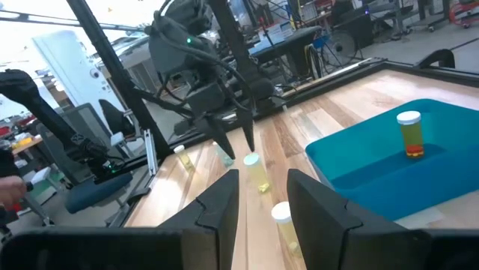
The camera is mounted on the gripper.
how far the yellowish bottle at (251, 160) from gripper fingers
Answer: 294 mm.
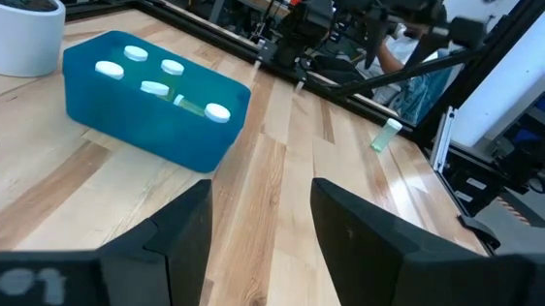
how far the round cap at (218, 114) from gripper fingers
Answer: 225 mm.
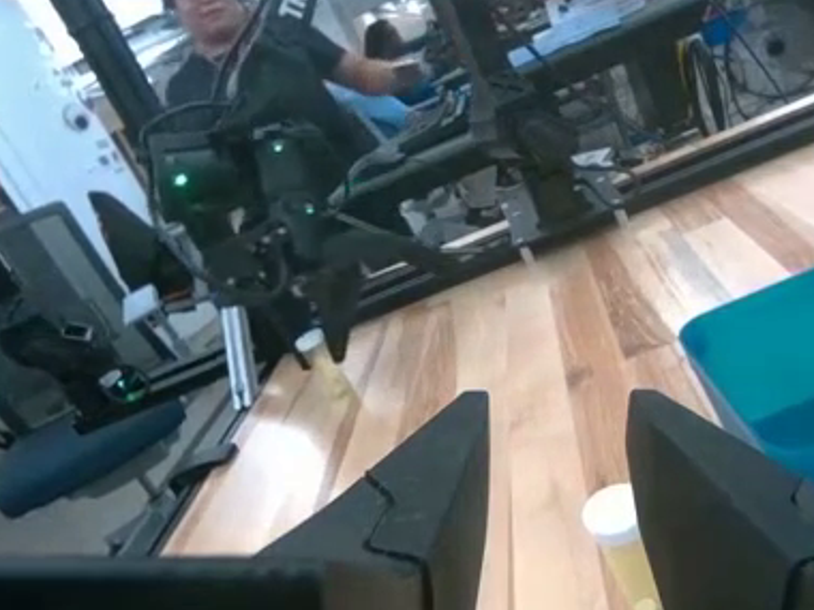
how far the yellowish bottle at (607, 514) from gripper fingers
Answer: 168 mm.
